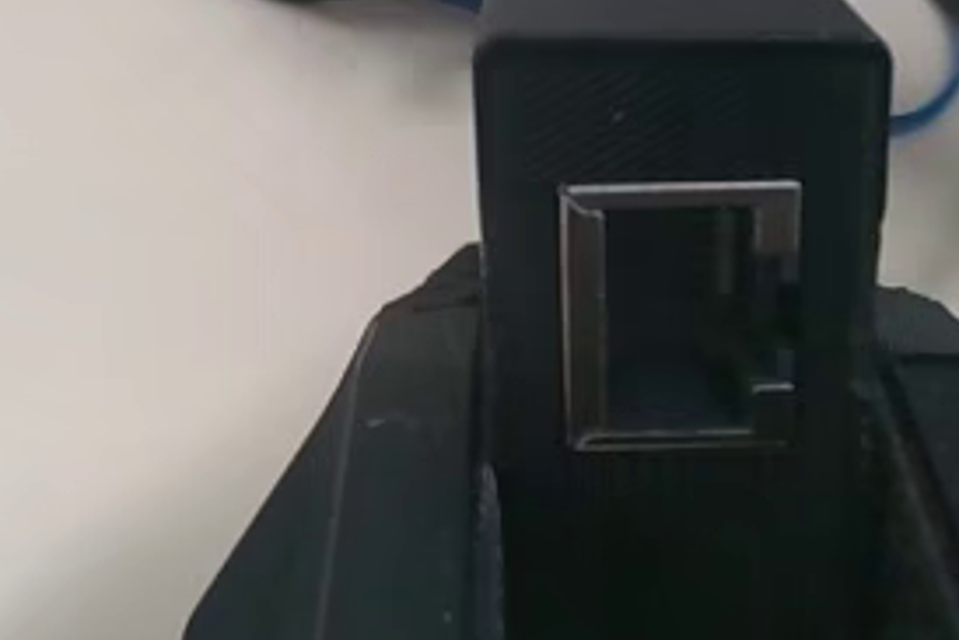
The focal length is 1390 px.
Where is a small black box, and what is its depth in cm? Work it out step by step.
Location: (684, 96)
Opposite edges: (488, 431), (859, 431)
Span in pixels = 859 - 488 = 371 px
Real span: about 1.9 cm
Distance from the camera = focal length * real span / span in pixels = 1390 * 1.9 / 371 = 7.1 cm
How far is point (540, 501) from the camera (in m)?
0.072
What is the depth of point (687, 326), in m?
0.071
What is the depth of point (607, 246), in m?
0.071
